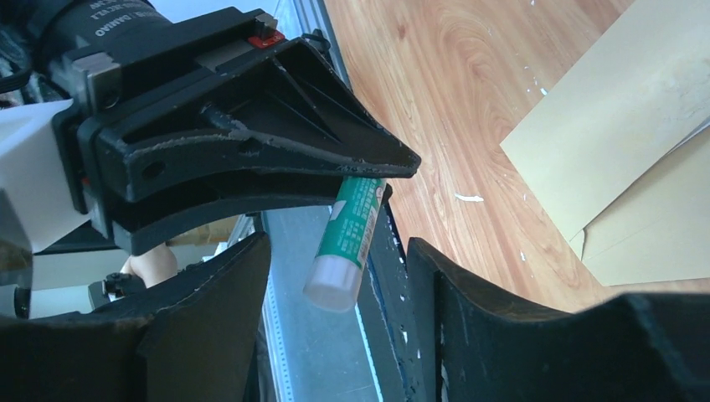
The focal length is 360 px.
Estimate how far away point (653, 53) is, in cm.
20.5
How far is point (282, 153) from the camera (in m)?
0.136
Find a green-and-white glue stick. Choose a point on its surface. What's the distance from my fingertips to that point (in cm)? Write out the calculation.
Where the fingertips would meet: at (336, 242), depth ≈ 14.9 cm
Green-and-white glue stick: at (331, 289), depth ≈ 13.2 cm
Ahead = object depth - fingertip depth = 13.2 - 14.9 = -1.7 cm
Right of the fingertips ≈ -0.1 cm
Down from the fingertips ≈ 1.5 cm
Straight-line distance = sqrt(ahead^2 + right^2 + down^2) = sqrt((-1.7)^2 + (-0.1)^2 + 1.5^2) = 2.3 cm
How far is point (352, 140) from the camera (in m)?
0.157
